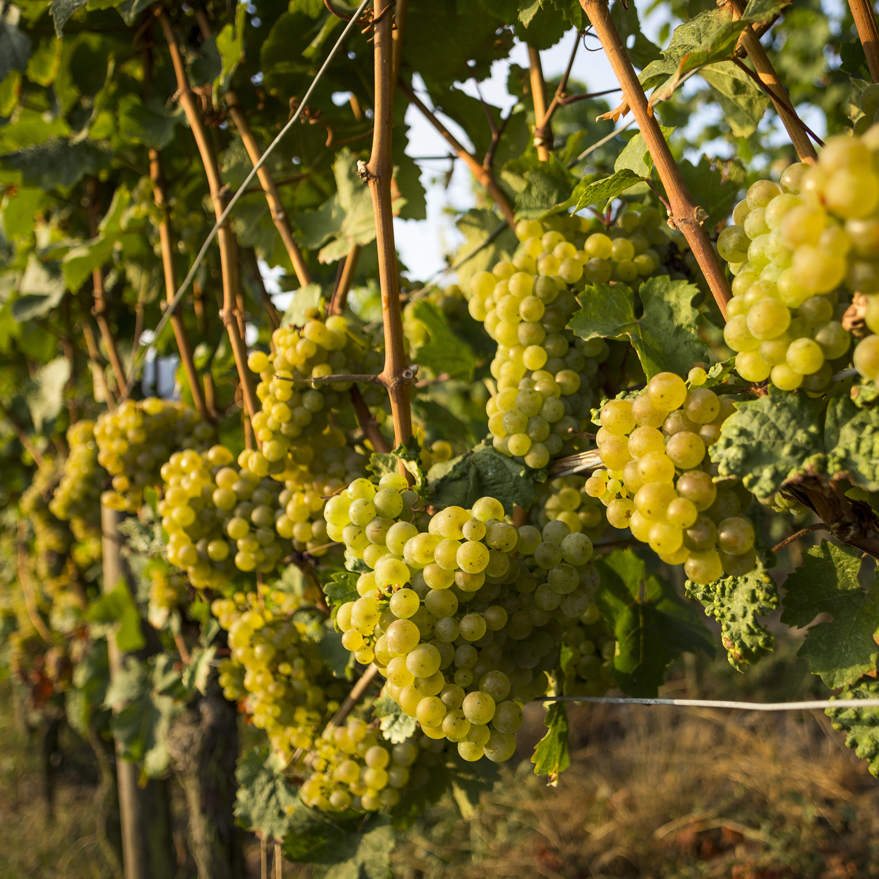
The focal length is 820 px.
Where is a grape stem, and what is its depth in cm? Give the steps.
Position in the image: (171, 285)
Edges: (150, 148), (203, 419)
Apparent size = √((203 - 150)² + (419 - 148)²) = 276 px
True size ≈ 31.1 cm
Depth = focal length · true size / apparent size = 820 · 31.1 / 276 = 92.4 cm
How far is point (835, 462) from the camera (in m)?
0.367
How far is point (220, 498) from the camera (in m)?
0.702
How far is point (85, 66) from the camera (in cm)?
92.5
